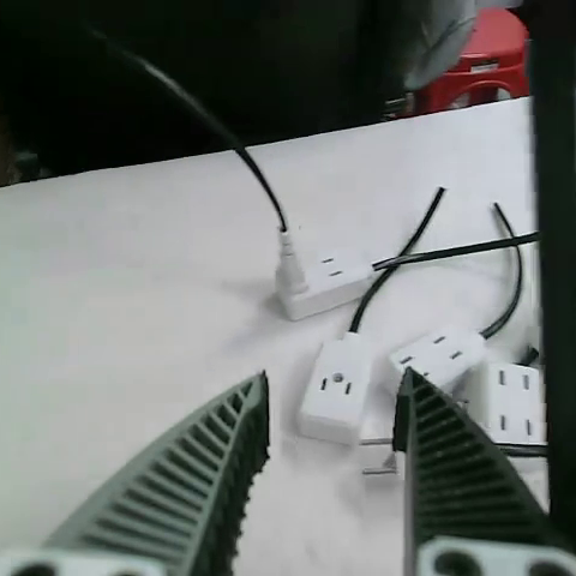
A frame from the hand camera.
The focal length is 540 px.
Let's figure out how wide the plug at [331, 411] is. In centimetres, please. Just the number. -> 2.7
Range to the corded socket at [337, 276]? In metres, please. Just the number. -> 0.282
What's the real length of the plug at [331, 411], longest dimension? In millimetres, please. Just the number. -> 53
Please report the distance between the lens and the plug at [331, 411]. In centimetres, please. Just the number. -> 23.8
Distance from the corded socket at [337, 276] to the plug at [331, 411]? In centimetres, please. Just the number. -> 7.4
